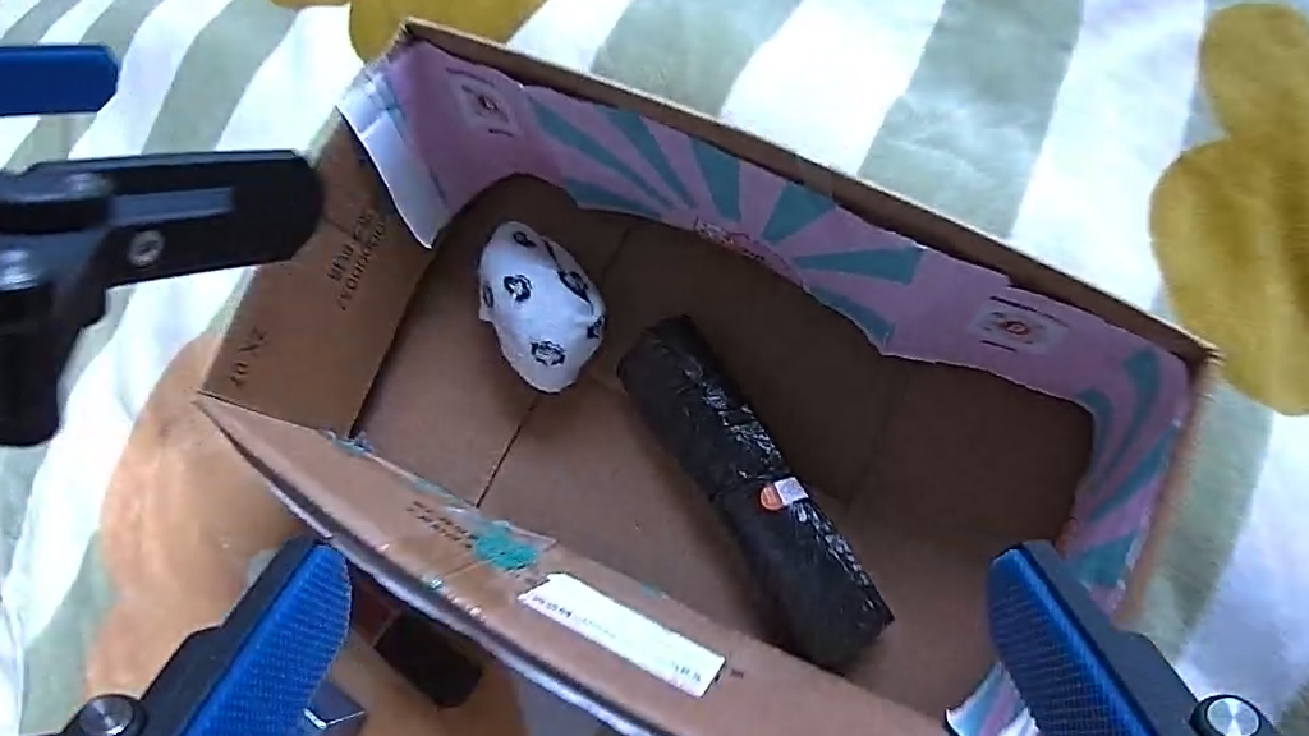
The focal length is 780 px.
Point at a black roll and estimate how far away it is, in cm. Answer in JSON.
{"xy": [742, 478], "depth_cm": 29.1}
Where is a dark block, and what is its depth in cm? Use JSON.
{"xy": [431, 665], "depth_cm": 29.1}
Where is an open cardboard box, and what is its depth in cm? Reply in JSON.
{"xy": [794, 170], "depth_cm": 24.7}
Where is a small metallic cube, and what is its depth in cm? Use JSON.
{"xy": [320, 734], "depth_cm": 26.6}
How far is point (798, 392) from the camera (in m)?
0.32
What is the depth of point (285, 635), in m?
0.09
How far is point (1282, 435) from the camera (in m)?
0.26
